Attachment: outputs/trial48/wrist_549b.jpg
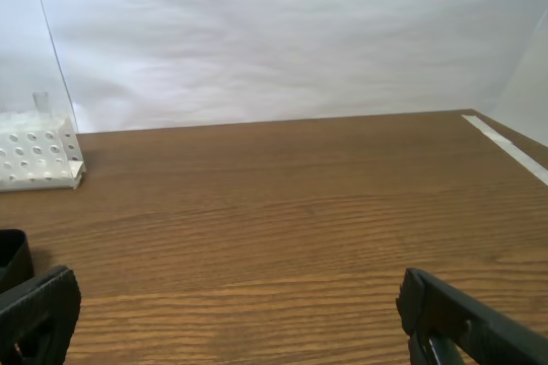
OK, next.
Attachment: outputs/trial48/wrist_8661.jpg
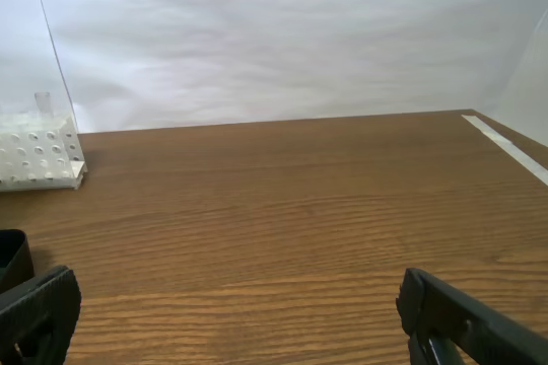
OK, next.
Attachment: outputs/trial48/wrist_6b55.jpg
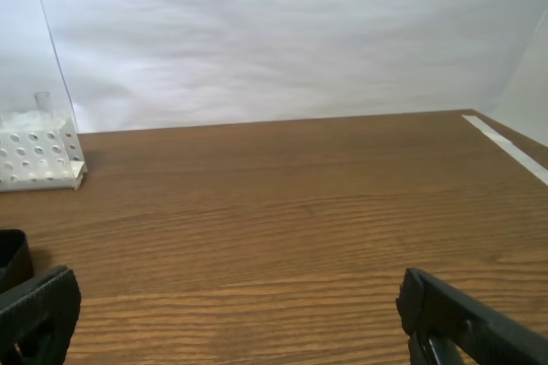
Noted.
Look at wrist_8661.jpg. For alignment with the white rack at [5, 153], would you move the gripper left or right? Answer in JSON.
{"value": "left"}
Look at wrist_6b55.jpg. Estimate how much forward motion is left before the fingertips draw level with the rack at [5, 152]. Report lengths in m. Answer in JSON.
{"value_m": 0.286}
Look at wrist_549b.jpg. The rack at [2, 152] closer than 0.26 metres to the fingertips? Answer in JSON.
{"value": false}
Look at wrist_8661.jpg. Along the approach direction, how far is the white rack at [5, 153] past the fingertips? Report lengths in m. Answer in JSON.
{"value_m": 0.286}
